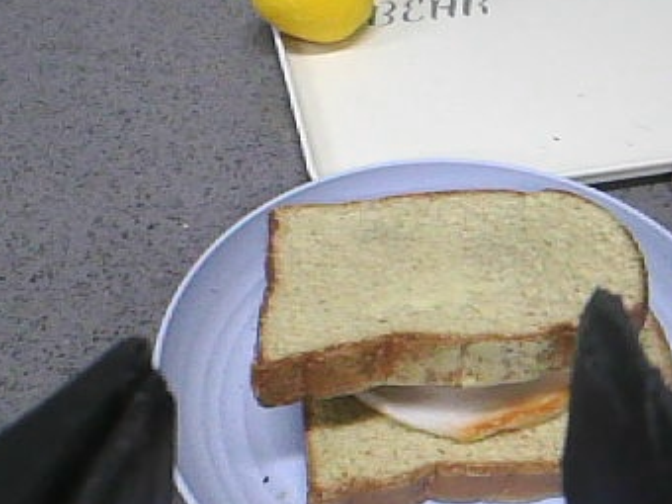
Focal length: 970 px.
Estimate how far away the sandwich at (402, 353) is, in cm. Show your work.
Physical span: about 14.3 cm
Edges: (251, 376), (652, 316)
Span in pixels = sqrt((652 - 251)^2 + (376 - 316)^2) = 405 px
Distance from the camera = focal length * physical span / span in pixels = 970 * 14.3 / 405 = 34.2 cm
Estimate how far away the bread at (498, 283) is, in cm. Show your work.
Physical span: about 13.8 cm
Edges: (261, 307), (645, 269)
Span in pixels = sqrt((645 - 261)^2 + (307 - 269)^2) = 386 px
Distance from the camera = focal length * physical span / span in pixels = 970 * 13.8 / 386 = 34.7 cm
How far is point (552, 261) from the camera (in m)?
0.355
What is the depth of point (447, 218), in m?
0.384
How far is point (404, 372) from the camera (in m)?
0.320
